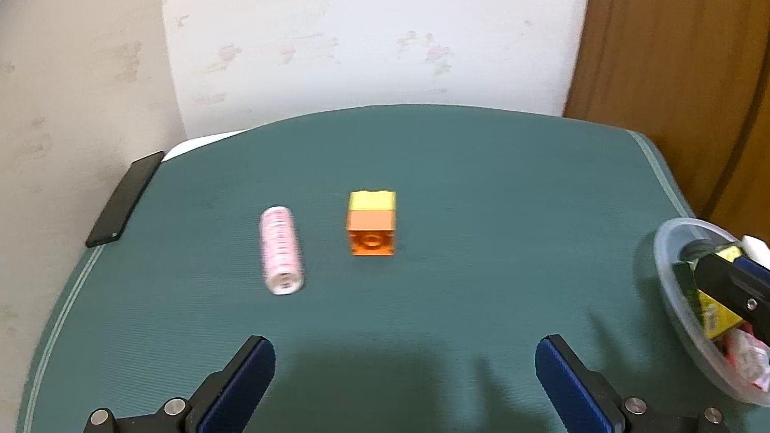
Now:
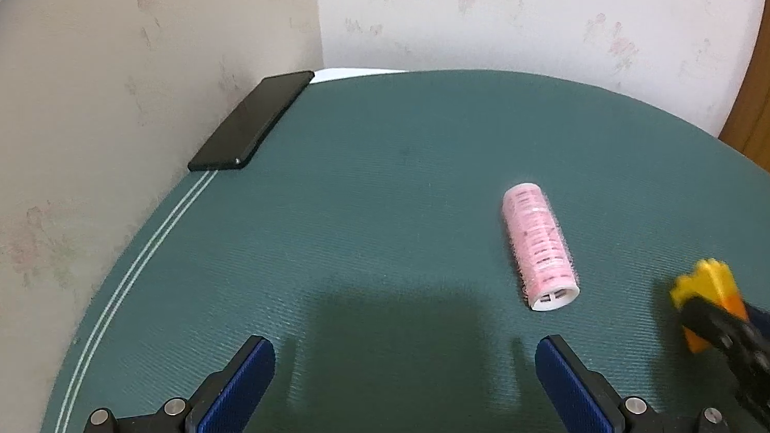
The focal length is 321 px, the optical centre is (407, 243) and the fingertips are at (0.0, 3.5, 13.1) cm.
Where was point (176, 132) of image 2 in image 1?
[74, 219]
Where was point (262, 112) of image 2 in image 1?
[131, 191]
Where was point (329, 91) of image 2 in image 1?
[178, 164]
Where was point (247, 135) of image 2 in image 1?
[122, 212]
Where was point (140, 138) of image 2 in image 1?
[50, 228]
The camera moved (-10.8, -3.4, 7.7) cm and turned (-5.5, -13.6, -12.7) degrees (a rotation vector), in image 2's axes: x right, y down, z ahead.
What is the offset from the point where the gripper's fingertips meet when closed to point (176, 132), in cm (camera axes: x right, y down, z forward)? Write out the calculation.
In image 1: (74, 219)
Lens distortion: too large to triangulate
Depth by eye ≈ 22.5 cm
Right of the camera ≈ -21.1 cm
Down from the camera ≈ -10.1 cm
Offset = (right, down, depth) - fingertips = (-21.1, -10.1, 22.5) - (0.0, 3.5, 13.1) = (-21.1, -13.6, 9.4) cm
Between the fingers? no
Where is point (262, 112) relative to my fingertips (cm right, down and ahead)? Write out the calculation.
In image 1: (131, 191)
Lens distortion: too large to triangulate
Depth by eye ≈ 27.0 cm
Right of the camera ≈ -14.0 cm
Down from the camera ≈ -12.7 cm
Offset = (right, down, depth) - fingertips = (-14.0, -12.7, 27.0) - (0.0, 3.5, 13.1) = (-14.0, -16.2, 13.9) cm
Between the fingers? no
